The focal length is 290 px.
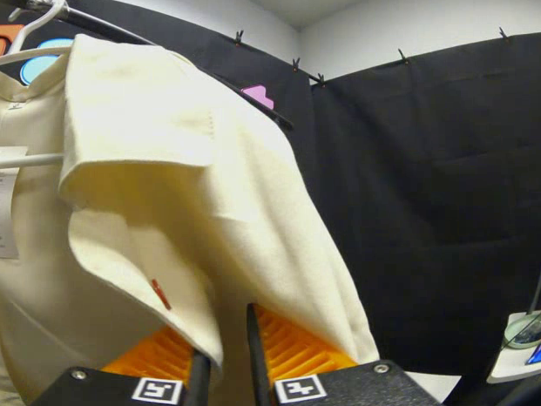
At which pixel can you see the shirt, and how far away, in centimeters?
(152, 205), 12.0 centimeters

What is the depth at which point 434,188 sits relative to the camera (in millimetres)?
1043

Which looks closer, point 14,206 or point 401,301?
point 14,206

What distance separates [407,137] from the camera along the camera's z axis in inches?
44.47

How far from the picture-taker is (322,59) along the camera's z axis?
1.973 metres

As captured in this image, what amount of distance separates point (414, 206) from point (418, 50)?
1.170 meters

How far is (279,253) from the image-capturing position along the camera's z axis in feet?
0.372

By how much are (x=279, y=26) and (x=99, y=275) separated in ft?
8.477

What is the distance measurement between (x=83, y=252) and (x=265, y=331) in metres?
0.082

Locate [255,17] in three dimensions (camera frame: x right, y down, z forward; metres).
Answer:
(-0.049, -1.666, 1.761)

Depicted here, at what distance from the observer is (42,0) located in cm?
11.2

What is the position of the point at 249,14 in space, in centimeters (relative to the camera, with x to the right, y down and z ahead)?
(-9.5, -167.1, 171.1)

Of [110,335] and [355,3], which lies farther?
[355,3]

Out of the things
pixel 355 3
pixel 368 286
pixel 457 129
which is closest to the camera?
pixel 457 129

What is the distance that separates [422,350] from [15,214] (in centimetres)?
144.3

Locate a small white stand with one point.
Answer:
[514, 362]

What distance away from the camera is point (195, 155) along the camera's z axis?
11.0cm

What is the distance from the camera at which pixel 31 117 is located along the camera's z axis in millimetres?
137

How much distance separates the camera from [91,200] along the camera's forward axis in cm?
9.7
